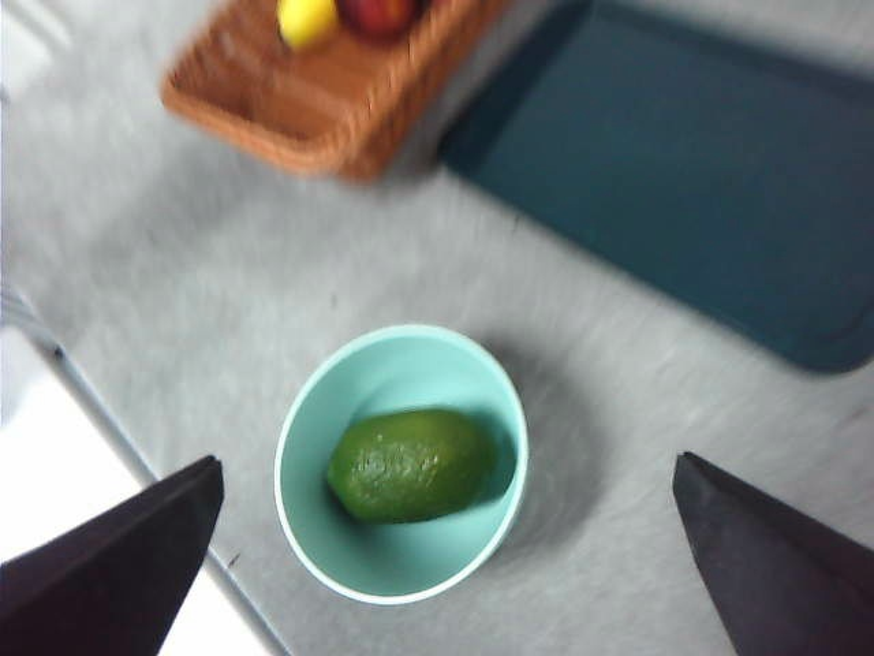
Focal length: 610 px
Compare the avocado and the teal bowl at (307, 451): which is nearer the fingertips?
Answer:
avocado
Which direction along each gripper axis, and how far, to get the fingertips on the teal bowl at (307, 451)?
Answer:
2.7 inches left, 3.6 inches down, 5.9 inches forward
